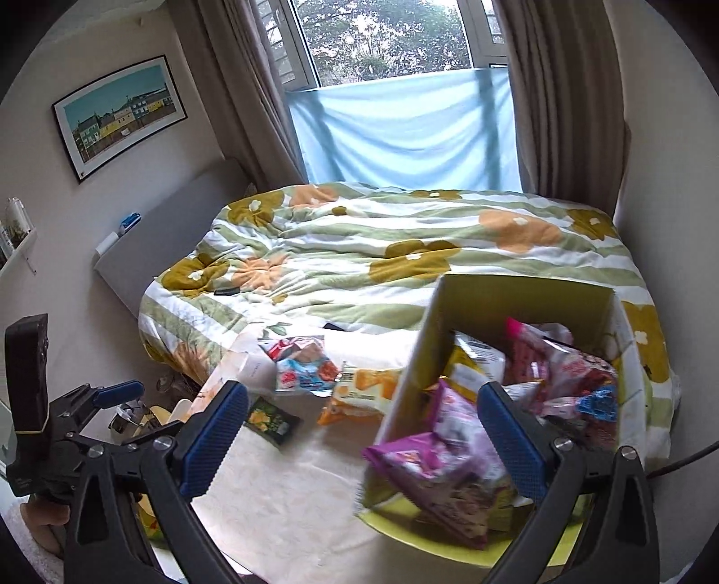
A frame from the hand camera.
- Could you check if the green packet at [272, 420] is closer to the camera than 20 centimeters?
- no
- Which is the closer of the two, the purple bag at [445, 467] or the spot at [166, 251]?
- the purple bag at [445, 467]
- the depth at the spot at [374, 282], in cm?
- about 86.1 centimeters
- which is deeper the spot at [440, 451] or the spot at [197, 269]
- the spot at [197, 269]
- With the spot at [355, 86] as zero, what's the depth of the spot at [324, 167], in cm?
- about 43.4 centimeters
